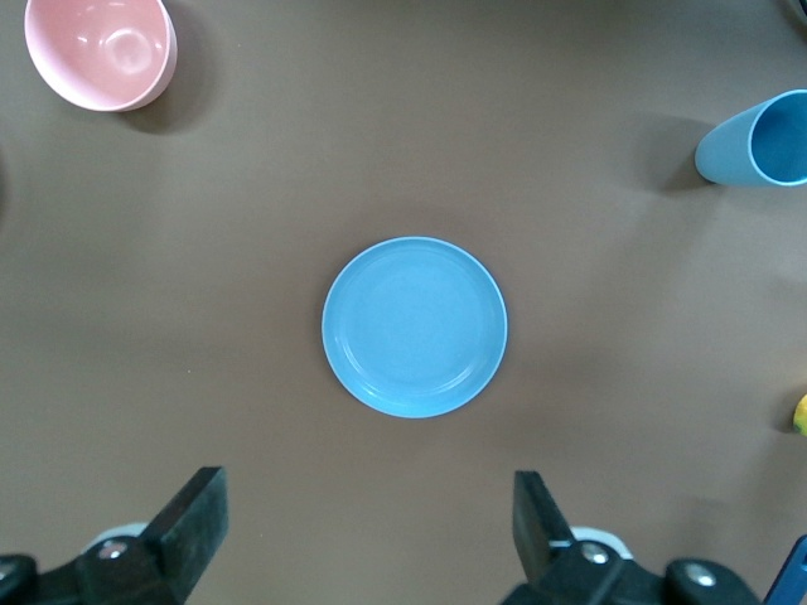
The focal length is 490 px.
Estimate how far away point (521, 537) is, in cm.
13.7
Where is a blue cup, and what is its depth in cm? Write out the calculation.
Pixel: (747, 138)
Edges: (750, 109), (750, 185)
Apparent size = 185 - 109 = 76 px
Real size ≈ 6.7 cm
Distance = focal length × real size / apparent size = 490 × 6.7 / 76 = 43.2 cm
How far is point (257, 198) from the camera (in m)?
0.527
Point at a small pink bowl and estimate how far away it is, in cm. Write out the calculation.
Pixel: (105, 53)
Edges: (30, 56), (175, 56)
Apparent size = 175 - 30 = 145 px
Real size ≈ 13.3 cm
Distance = focal length × real size / apparent size = 490 × 13.3 / 145 = 44.9 cm
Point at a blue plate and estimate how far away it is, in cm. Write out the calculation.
Pixel: (416, 314)
Edges: (323, 327), (506, 327)
Apparent size = 506 - 323 = 183 px
Real size ≈ 19.9 cm
Distance = focal length × real size / apparent size = 490 × 19.9 / 183 = 53.3 cm
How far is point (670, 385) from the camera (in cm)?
55.1
